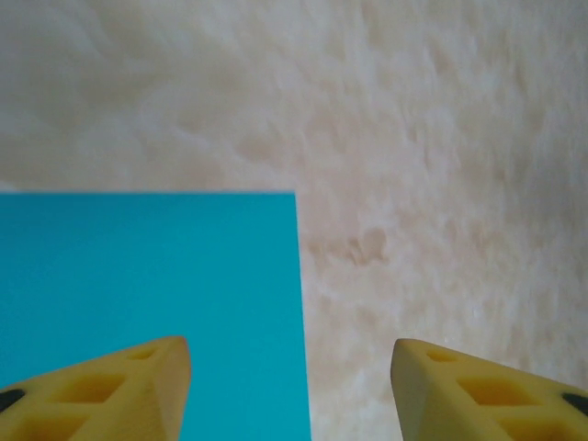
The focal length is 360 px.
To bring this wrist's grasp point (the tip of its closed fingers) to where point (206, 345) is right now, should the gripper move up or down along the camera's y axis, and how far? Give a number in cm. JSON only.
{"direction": "down", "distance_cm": 3.3}

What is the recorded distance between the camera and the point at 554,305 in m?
0.454

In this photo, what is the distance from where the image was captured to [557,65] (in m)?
0.488

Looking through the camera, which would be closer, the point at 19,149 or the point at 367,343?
the point at 19,149

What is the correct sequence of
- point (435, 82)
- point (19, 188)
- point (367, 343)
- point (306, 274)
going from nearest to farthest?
point (19, 188) → point (306, 274) → point (367, 343) → point (435, 82)

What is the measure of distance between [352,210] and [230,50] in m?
0.134

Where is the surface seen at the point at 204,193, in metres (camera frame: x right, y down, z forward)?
(-0.047, -0.017, 0.202)

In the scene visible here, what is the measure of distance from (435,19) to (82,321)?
372 millimetres

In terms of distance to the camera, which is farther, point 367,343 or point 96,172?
point 367,343

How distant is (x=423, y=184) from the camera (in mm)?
313

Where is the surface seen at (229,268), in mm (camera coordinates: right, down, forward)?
(-34, 26, 208)

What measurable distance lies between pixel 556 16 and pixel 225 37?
0.521 meters

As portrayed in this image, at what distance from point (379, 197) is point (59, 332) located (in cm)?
22.3

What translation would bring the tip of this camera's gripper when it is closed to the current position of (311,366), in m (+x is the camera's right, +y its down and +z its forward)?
(0.015, 0.060, 0.146)

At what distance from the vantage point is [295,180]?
23.7 centimetres

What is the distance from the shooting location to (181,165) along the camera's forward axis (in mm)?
196

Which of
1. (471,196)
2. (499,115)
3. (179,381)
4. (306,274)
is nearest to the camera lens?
(179,381)

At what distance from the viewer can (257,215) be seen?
22.1 cm

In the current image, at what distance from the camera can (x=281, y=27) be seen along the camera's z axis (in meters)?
0.237

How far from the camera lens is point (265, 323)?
0.220 m

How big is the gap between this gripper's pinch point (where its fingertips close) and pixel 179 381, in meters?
0.028

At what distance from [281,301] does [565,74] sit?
0.547 m

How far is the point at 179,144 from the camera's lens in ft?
0.643

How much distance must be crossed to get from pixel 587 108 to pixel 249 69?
1.917 ft

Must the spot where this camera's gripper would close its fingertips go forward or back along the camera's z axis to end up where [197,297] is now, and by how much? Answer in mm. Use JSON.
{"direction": "forward", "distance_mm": 104}

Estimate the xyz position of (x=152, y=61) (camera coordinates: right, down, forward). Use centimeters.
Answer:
(-7.2, -8.6, 18.9)

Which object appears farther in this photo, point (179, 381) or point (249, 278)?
point (249, 278)
